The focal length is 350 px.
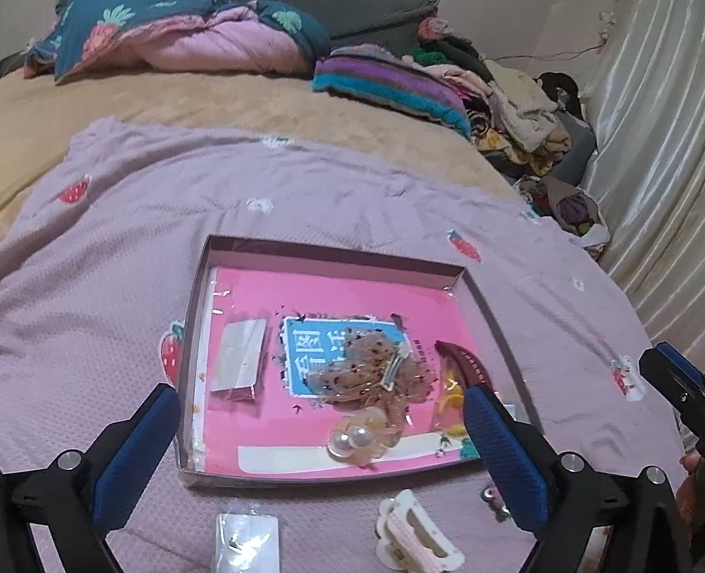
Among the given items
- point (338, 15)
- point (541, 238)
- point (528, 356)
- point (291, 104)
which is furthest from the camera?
point (338, 15)

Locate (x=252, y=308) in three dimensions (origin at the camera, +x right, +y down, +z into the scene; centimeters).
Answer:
(-9.3, 2.1, 31.7)

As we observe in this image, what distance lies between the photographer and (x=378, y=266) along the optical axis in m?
0.391

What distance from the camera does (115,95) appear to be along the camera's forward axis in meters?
0.657

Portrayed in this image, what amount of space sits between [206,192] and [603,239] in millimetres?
1713

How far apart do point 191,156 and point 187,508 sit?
0.470m

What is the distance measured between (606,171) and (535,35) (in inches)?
44.44

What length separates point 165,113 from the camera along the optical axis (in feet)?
2.016

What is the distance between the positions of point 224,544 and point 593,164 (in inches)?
87.54

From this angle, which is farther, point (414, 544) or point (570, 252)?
point (570, 252)

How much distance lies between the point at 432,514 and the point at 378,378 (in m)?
0.122

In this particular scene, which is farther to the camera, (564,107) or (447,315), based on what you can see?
(564,107)

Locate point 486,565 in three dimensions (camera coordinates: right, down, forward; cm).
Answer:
(11.6, 22.2, 20.0)

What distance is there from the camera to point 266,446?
229mm

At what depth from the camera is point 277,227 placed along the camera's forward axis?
1.333 feet

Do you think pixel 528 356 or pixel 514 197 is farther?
pixel 514 197

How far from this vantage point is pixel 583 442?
31.3cm

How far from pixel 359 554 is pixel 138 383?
8.14 inches

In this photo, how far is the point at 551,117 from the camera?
1561mm

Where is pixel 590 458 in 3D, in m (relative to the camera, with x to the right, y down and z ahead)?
(0.282, 0.194, 0.299)

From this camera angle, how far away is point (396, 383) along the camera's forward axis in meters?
0.277

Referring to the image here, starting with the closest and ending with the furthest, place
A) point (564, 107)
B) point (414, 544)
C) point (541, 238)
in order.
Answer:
point (414, 544), point (541, 238), point (564, 107)

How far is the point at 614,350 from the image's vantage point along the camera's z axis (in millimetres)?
462
